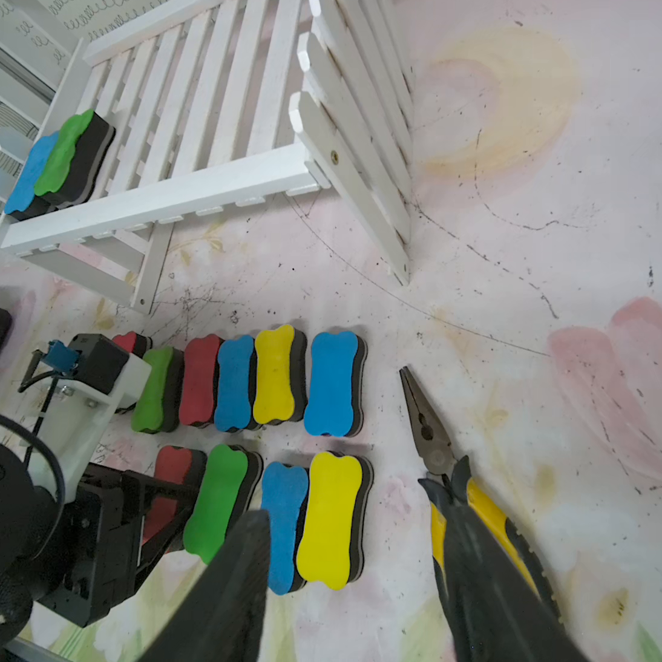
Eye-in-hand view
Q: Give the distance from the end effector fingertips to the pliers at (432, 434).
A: About 17.7 centimetres
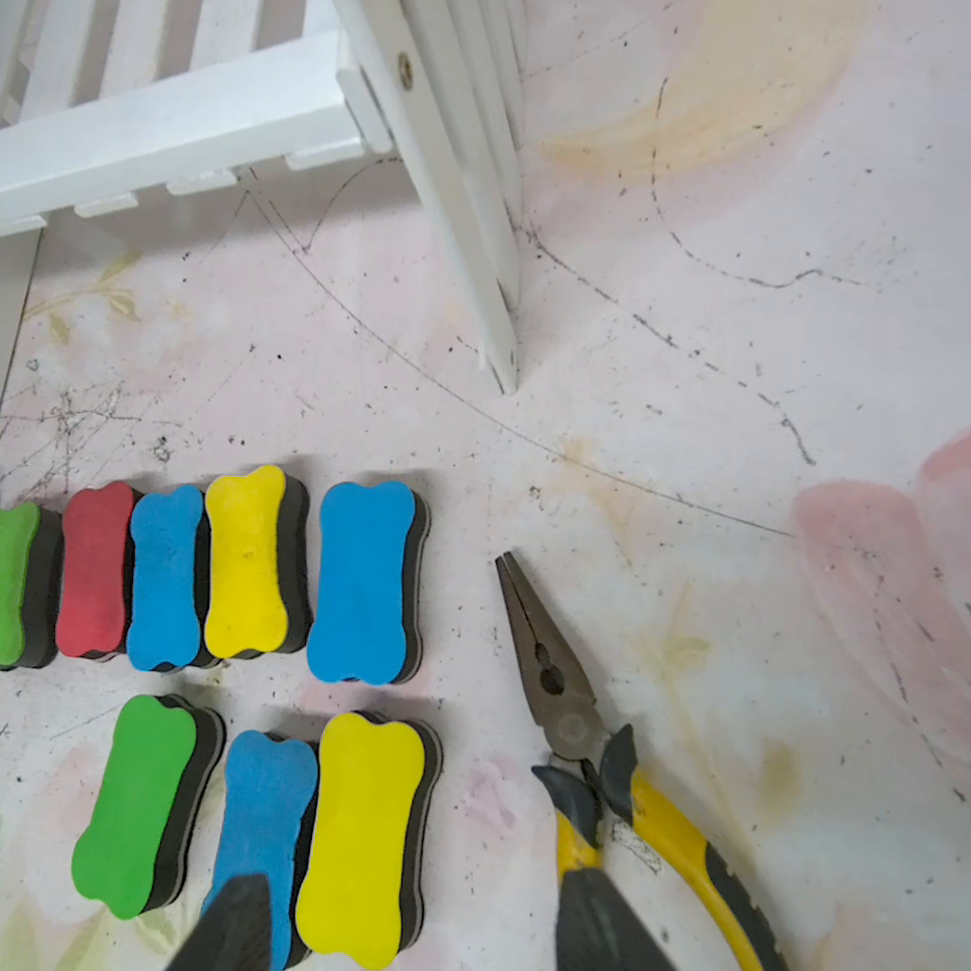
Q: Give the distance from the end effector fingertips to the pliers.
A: About 13.5 centimetres
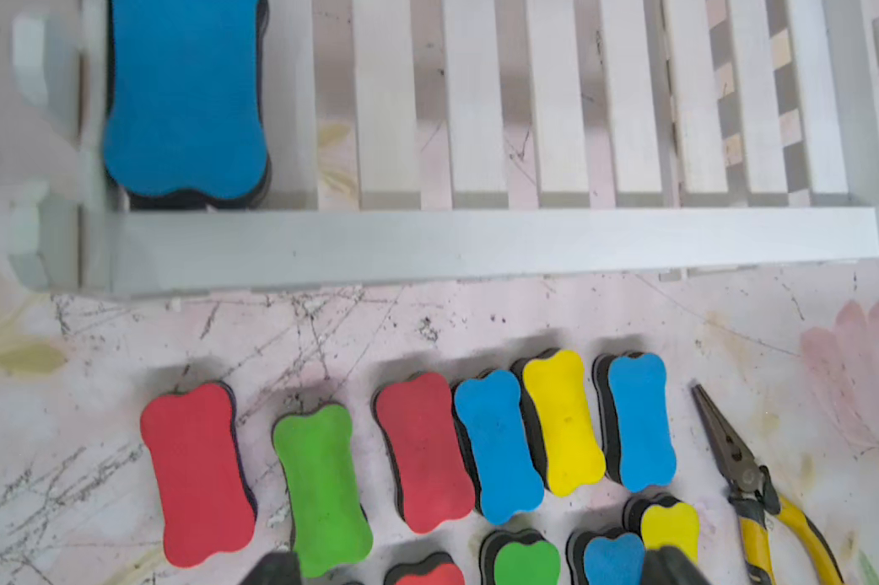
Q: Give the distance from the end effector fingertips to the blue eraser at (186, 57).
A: About 13.4 centimetres
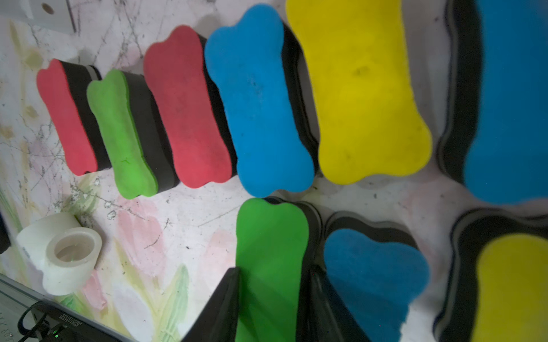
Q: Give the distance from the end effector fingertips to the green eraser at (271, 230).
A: About 2.5 centimetres
